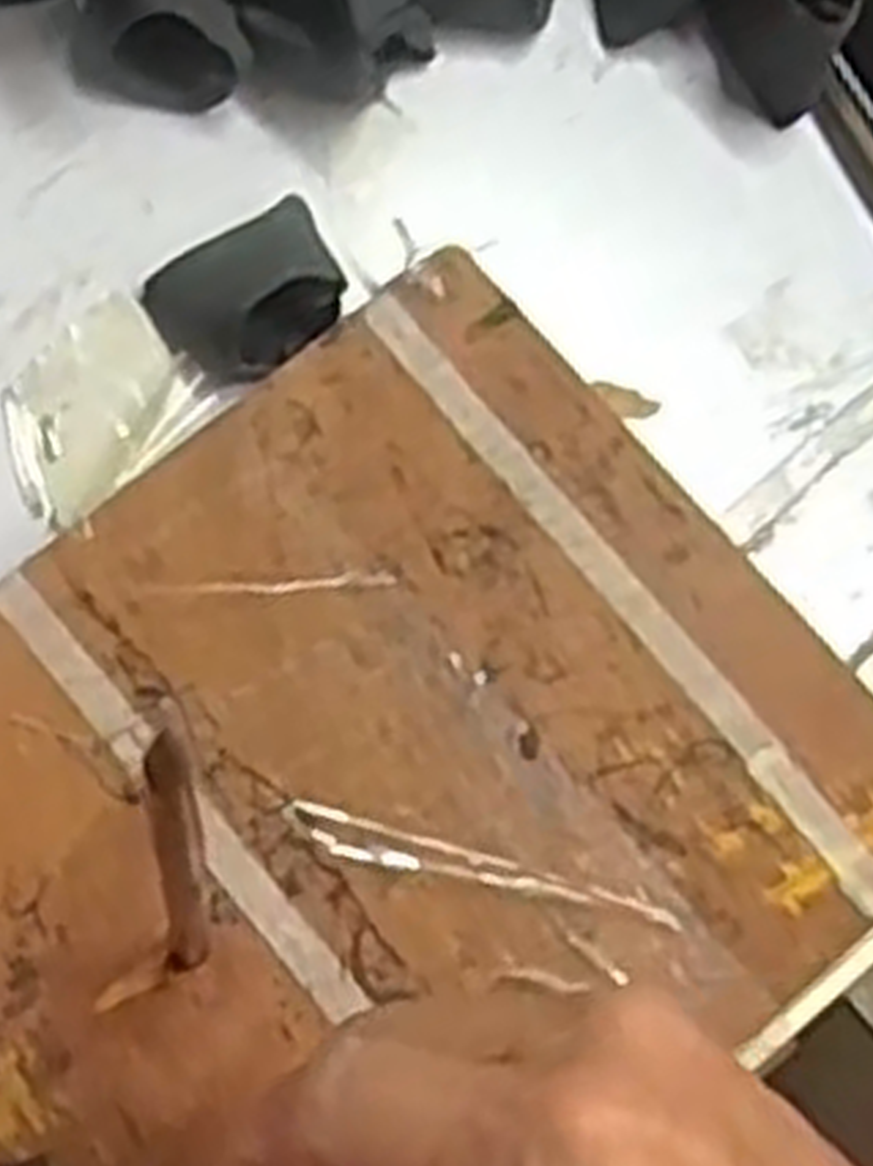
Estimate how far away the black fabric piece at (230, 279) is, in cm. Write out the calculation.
Edge pixels: (166, 347), (333, 253)
Actual span ≈ 4.4 cm
Span in the image = √((333 − 166)² + (347 − 253)²) = 192 px
Focal length ≈ 1770 px
Depth = focal length × actual span / span in the image = 1770 × 4.4 / 192 = 40.6 cm
